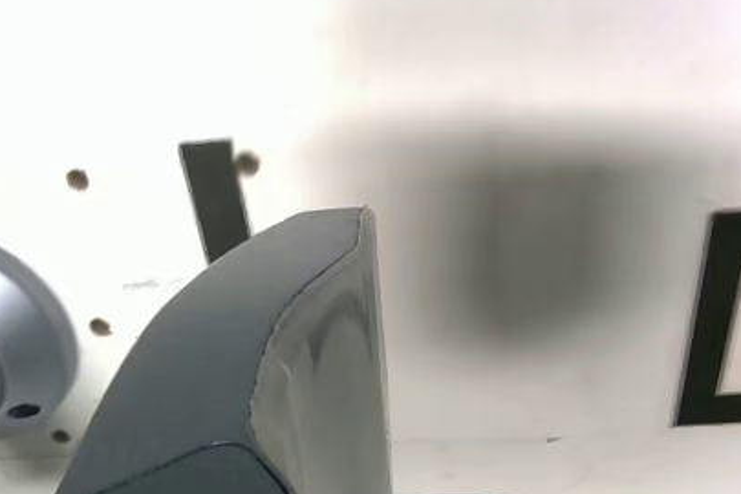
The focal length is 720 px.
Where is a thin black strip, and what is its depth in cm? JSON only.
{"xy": [211, 174], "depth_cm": 26.0}
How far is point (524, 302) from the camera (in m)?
0.285
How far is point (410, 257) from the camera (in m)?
0.275
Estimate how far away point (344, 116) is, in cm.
24.7
